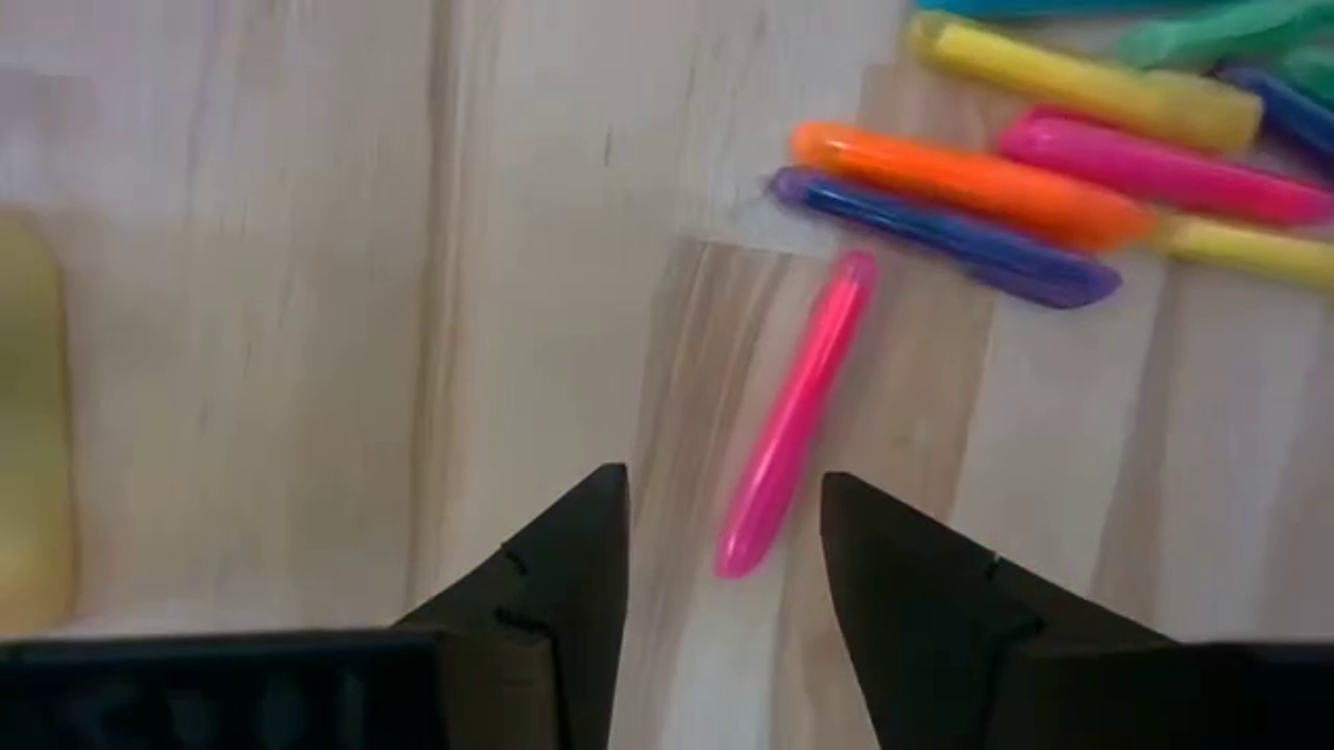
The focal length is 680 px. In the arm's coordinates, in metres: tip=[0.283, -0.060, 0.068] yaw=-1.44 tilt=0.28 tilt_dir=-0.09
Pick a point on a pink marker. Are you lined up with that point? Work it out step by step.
Pink marker: at (766, 488)
Spot straight below the gripper: (696, 436)
Gap right in the image ≈ 0.016 m
Gap up in the image ≈ -0.013 m
Image right, in the arm's axes = (cos(yaw), sin(yaw)) = (cos(-1.44), sin(-1.44)) = (0.130, -0.991)
Image up, in the arm's axes = (-sin(yaw), cos(yaw)) = (0.991, 0.130)
Move = gap right · image right + gap up · image up = 0.016 · (0.130, -0.991) + (-0.013) · (0.991, 0.130) = (-0.011, -0.018) m
Goal = tip + move = (0.283, -0.060) + (-0.011, -0.018) = (0.272, -0.078) m
Length of the move = √((-0.011)² + (-0.018)²) = 0.021 m
Lined up (within 0.02 m)? 0.021 ≥ 0.02, so no
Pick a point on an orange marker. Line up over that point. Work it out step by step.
Orange marker: at (1072, 211)
Spot straight below the gripper: (696, 436)
Gap right in the image ≈ 0.089 m
Gap up in the image ≈ 0.055 m
Image right, in the arm's axes = (cos(yaw), sin(yaw)) = (cos(-1.44), sin(-1.44)) = (0.130, -0.991)
Image up, in the arm's axes = (-sin(yaw), cos(yaw)) = (0.991, 0.130)
Move = gap right · image right + gap up · image up = 0.089 · (0.130, -0.991) + 0.055 · (0.991, 0.130) = (0.066, -0.081) m
Goal = tip + move = (0.283, -0.060) + (0.066, -0.081) = (0.349, -0.141) m
Length of the move = √(0.066² + (-0.081)²) = 0.104 m
Lined up before moving (within 0.02 m)? 0.104 ≥ 0.02, so no
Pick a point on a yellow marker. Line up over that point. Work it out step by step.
Yellow marker: at (1182, 107)
Spot straight below the gripper: (696, 436)
Gap right in the image ≈ 0.115 m
Gap up in the image ≈ 0.080 m
Image right, in the arm's axes = (cos(yaw), sin(yaw)) = (cos(-1.44), sin(-1.44)) = (0.130, -0.991)
Image up, in the arm's axes = (-sin(yaw), cos(yaw)) = (0.991, 0.130)
Move = gap right · image right + gap up · image up = 0.115 · (0.130, -0.991) + 0.080 · (0.991, 0.130) = (0.094, -0.104) m
Goal = tip + move = (0.283, -0.060) + (0.094, -0.104) = (0.377, -0.164) m
Length of the move = √(0.094² + (-0.104)²) = 0.140 m
Lined up before moving (within 0.02 m)? 0.140 ≥ 0.02, so no
